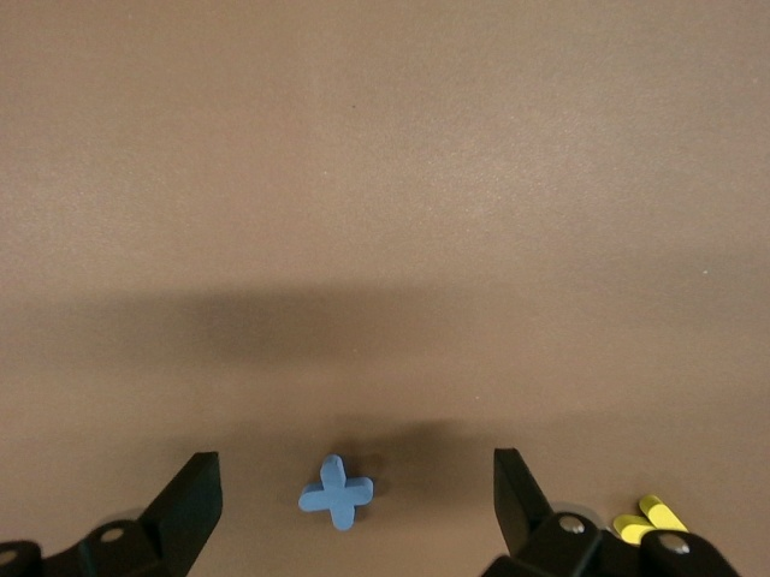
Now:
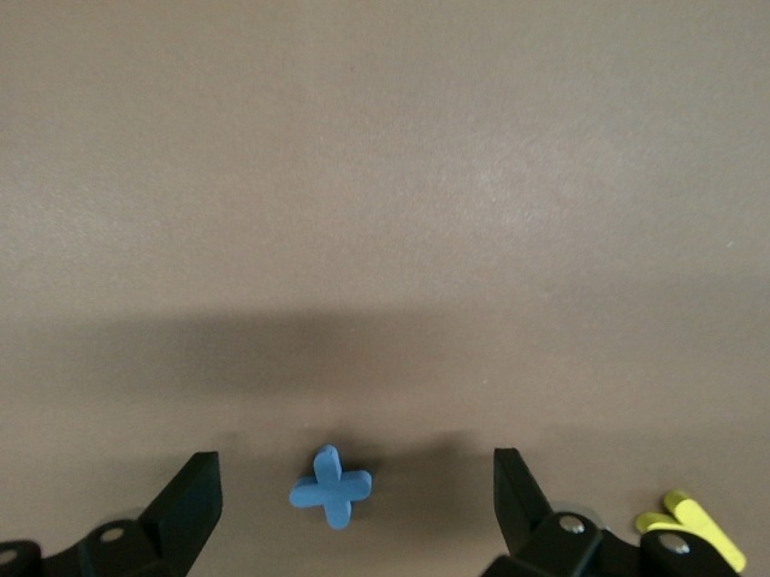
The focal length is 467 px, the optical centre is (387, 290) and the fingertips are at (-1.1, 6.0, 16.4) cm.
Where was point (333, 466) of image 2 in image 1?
[338, 474]
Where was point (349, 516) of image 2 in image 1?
[353, 518]
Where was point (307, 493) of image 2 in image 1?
[314, 498]
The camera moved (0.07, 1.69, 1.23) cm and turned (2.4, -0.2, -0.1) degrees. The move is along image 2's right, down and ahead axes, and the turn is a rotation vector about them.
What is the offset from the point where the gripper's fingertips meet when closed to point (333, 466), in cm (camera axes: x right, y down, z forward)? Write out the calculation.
In image 1: (338, 474)
Lens distortion: small
With the camera's turn undone = (338, 474) rotated by (-2.4, 0.2, 0.1) degrees = (338, 497)
Shift in y = 497 - 466 = 31 px
Pixels from centre = 497 - 290 = 207 px
Depth = (focal length × move down - pixels from centre × move ahead) / shift = (467 × 1.69 - 207 × 1.23) / 31 = (789.23 - 254.61) / 31 = 534.62 / 31 = 17.2 cm
Right of the camera = (x - centre x) × depth / focal length = (333 - 387) × 17.2 / 467 = -2.0 cm
Down from the camera = (y - centre y) × depth / focal length = (466 - 290) × 17.2 / 467 = 6.5 cm
Offset = (right, down, depth) - fingertips = (-2.0, 6.5, 17.2) - (-1.1, 6.0, 16.4) = (-0.9, 0.5, 0.8) cm
Between the fingers? maybe
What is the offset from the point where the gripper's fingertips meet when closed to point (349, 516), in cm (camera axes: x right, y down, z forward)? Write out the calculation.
In image 1: (353, 518)
Lens distortion: small
With the camera's turn undone = (353, 518) rotated by (-2.4, 0.2, 0.1) degrees = (353, 543)
Shift in y = 543 - 516 = 27 px
Pixels from centre = 543 - 290 = 253 px
Depth = (focal length × move down - pixels from centre × move ahead) / shift = (467 × 1.69 - 253 × 1.23) / 27 = (789.23 - 311.19) / 27 = 478.04 / 27 = 17.7 cm
Right of the camera = (x - centre x) × depth / focal length = (349 - 387) × 17.7 / 467 = -1.4 cm
Down from the camera = (y - centre y) × depth / focal length = (516 - 290) × 17.7 / 467 = 8.6 cm
Offset = (right, down, depth) - fingertips = (-1.4, 8.6, 17.7) - (-1.1, 6.0, 16.4) = (-0.3, 2.6, 1.3) cm
Between the fingers? no
